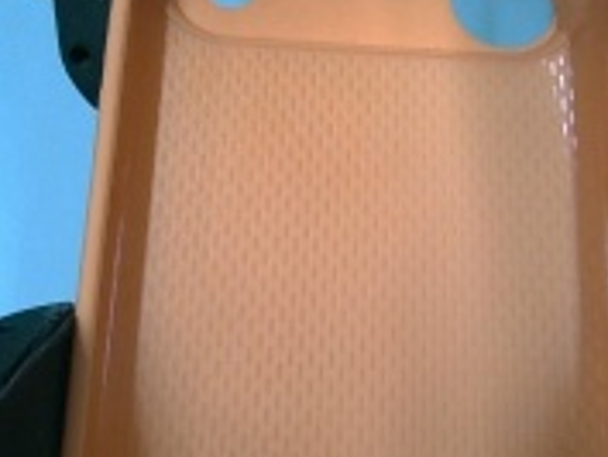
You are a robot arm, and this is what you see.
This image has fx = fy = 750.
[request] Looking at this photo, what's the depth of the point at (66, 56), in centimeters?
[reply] 9.9 cm
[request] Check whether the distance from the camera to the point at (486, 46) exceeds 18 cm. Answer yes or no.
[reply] No
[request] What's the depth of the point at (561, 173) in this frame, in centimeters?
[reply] 10.3 cm
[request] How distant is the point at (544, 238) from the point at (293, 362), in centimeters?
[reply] 3.7 cm
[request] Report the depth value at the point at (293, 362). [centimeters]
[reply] 9.1 cm
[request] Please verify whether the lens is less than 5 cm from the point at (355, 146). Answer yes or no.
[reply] No
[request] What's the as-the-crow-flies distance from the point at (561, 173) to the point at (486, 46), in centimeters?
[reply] 2.1 cm
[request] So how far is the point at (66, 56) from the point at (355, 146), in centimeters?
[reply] 4.0 cm
